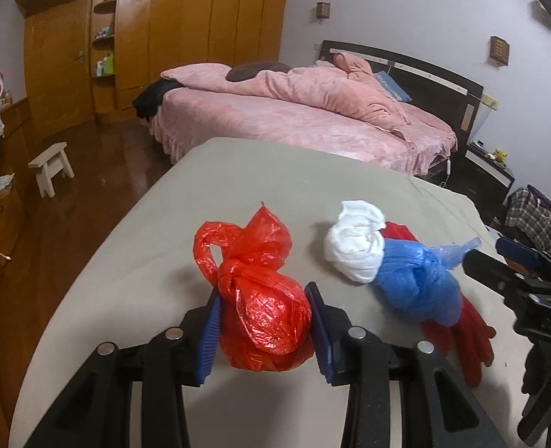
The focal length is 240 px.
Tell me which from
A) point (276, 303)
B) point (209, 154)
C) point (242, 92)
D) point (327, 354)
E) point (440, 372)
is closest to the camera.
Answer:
point (440, 372)

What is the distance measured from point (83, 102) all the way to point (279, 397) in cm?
348.3

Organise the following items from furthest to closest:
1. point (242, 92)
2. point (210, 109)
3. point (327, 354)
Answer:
point (242, 92) > point (210, 109) > point (327, 354)

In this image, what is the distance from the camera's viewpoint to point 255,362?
9.4 cm

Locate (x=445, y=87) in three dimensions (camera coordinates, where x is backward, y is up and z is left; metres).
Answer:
(-1.463, 1.235, -1.557)

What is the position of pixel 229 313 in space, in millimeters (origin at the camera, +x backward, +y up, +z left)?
(-97, -39, 20)

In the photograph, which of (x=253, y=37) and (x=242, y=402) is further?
(x=253, y=37)

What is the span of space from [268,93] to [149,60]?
81.76 inches

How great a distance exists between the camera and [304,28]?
2378 millimetres

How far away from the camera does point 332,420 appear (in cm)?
11.1

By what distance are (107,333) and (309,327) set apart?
151 mm

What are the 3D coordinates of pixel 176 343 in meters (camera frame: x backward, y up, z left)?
(-0.066, -0.040, 0.032)

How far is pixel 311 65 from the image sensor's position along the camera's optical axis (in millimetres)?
2584

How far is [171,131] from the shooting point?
1118 mm

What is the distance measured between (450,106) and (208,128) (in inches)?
81.88

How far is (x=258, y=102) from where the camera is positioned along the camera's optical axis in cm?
89.9

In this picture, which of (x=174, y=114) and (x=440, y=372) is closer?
(x=440, y=372)

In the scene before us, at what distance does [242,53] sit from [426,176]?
9.298ft

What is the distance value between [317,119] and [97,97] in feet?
9.12

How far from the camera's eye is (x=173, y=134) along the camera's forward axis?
1105 mm

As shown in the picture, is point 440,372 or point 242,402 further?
point 242,402

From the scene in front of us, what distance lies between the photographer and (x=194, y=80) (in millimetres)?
1171

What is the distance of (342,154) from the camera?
1.911ft
